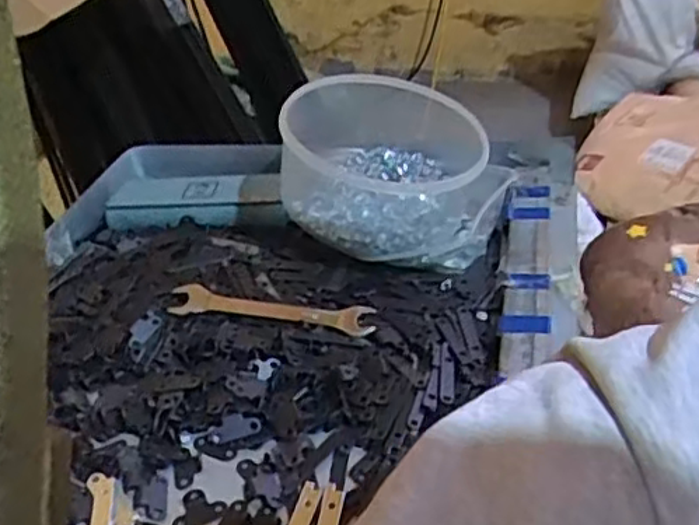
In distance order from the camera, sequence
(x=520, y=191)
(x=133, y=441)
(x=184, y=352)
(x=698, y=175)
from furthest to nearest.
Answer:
(x=698, y=175) → (x=520, y=191) → (x=184, y=352) → (x=133, y=441)

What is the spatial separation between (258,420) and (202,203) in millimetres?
247

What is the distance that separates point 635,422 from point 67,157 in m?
1.684

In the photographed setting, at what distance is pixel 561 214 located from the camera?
1.990ft

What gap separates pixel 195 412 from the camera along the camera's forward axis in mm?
475

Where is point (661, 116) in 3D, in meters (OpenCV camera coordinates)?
(0.781, -0.364, 2.011)

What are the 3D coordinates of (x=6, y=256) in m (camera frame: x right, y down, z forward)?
(-0.062, -0.001, 0.145)

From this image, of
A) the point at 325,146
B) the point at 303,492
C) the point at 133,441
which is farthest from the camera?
the point at 325,146

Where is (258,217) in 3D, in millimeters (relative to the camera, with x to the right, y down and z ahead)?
(-73, -36, 649)

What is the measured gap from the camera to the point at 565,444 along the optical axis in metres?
0.282

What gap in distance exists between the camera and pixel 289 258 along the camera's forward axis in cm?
60.5

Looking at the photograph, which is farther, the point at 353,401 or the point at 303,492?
the point at 353,401

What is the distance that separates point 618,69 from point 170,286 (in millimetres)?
1900

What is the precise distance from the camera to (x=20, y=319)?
0.482 ft

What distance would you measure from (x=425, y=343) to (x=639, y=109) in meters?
1.793

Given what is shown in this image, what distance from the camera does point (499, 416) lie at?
12.00 inches

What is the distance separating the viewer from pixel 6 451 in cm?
14.5

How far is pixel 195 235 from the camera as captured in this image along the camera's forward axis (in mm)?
639

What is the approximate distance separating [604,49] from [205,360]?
1951 millimetres

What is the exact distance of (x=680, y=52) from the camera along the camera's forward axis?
2126mm

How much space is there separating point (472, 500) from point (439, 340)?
22.9cm

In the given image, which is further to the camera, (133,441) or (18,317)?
(133,441)

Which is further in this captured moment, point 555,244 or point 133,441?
point 555,244
